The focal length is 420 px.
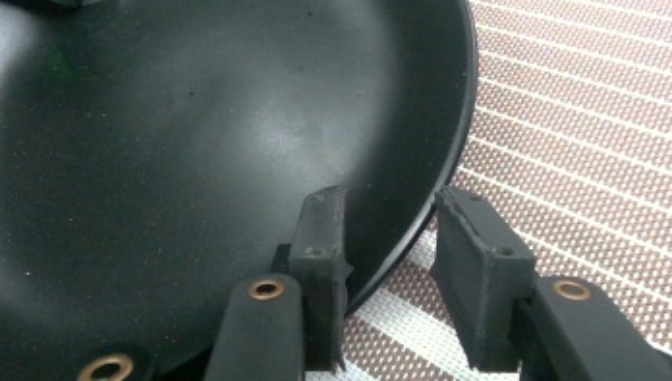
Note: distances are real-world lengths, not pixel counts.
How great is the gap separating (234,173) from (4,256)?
77mm

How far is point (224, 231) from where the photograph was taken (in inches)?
4.94

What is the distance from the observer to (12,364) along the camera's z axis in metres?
0.098

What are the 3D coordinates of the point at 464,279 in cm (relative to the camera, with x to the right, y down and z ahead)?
(2.4, 1.7, 7.8)

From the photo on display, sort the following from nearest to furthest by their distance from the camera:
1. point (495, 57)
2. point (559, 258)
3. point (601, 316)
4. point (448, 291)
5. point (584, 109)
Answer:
point (601, 316), point (448, 291), point (559, 258), point (584, 109), point (495, 57)

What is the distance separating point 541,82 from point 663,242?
2.60 inches

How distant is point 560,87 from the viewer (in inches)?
5.65

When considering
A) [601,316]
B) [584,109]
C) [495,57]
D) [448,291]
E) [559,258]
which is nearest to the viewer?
[601,316]

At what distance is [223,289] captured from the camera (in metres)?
0.110

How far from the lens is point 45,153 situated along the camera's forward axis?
0.171m

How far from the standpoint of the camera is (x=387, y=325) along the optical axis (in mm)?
119

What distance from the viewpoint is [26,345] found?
10.3 centimetres

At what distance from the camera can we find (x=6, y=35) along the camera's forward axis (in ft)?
0.613

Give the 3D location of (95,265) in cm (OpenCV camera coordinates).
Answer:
(-7.2, 2.3, 12.9)

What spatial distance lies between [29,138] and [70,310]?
9.6cm

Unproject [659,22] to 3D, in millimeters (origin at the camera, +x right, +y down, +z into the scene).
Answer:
(117, -61, 147)

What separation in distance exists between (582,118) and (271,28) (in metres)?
0.121

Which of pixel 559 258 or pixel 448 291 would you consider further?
pixel 559 258

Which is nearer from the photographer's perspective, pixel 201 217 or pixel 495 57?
pixel 201 217

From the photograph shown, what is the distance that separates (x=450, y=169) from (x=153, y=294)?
0.084 metres

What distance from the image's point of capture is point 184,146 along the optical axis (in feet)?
0.515

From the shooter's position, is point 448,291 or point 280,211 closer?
point 448,291
